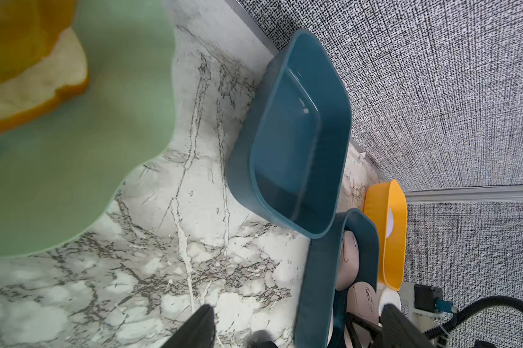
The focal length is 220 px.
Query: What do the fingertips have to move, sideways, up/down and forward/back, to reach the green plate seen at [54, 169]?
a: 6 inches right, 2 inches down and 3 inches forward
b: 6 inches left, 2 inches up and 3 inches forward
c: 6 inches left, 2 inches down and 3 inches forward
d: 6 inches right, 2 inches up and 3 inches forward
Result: b
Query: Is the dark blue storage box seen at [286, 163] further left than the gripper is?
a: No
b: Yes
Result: b
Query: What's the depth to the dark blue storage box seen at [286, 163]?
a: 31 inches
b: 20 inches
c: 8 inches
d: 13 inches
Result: d
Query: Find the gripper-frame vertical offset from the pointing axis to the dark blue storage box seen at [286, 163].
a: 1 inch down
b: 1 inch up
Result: a
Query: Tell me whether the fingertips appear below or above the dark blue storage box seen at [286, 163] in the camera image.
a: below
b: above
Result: a
